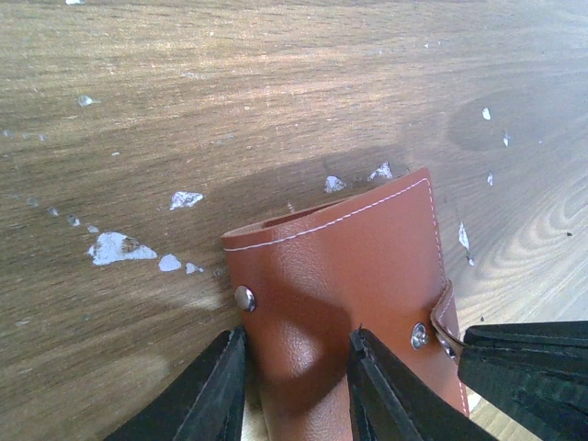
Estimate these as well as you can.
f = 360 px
- What's the depth of the point at x=16, y=186 in this frame? Roughly is fine.
- ~3 in.
- Compute the depth of the point at x=420, y=164 in camera coordinates. Roughly is fine.
- ~6 in.
- How much distance lies between the point at x=328, y=355 and the point at x=68, y=73, point to point? Roughly is fine.
- ~3 in.
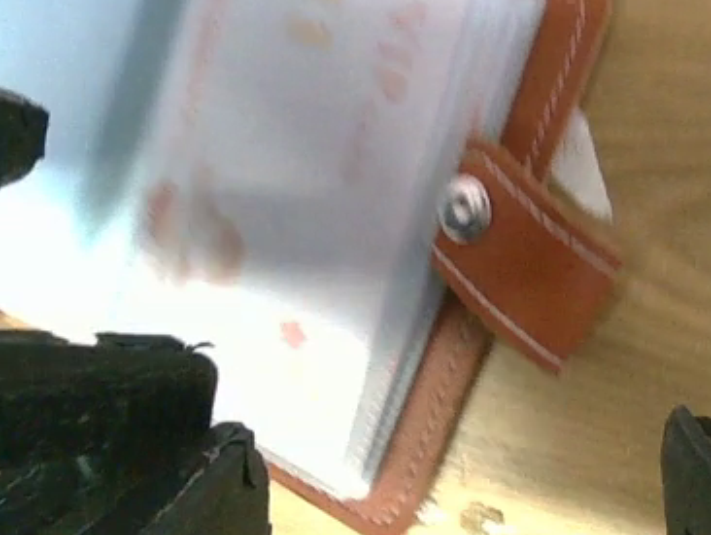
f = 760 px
- What's the depth of the point at x=32, y=178 in this frame? Roughly is fine.
- ~7 in.
- Compute the depth of the point at x=385, y=495 in camera coordinates. Roughly is fine.
- ~6 in.
- How much distance lies between the point at x=32, y=178 and the point at x=385, y=495, point to point? Roughly is fine.
- ~4 in.
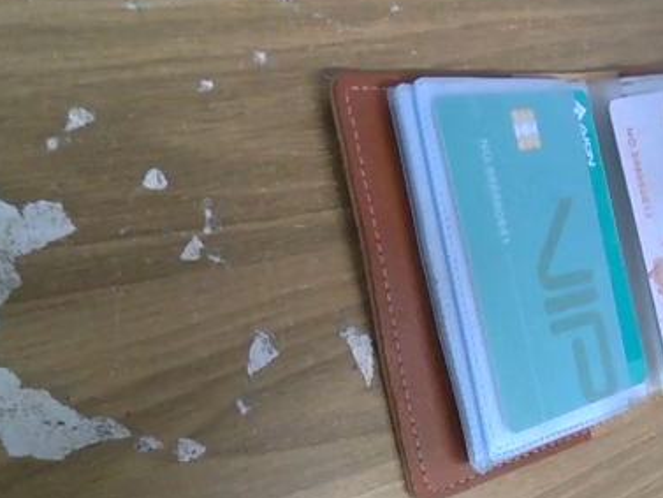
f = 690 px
- What's the depth of the point at x=396, y=451 in this frame? Roughly is fine.
- ~6 in.
- Compute the depth of the point at x=553, y=461 in camera coordinates. Roughly is fine.
- ~7 in.
- How much distance lies between the point at x=553, y=461 and the point at x=287, y=396, point to point? Roughly is fine.
- ~3 in.
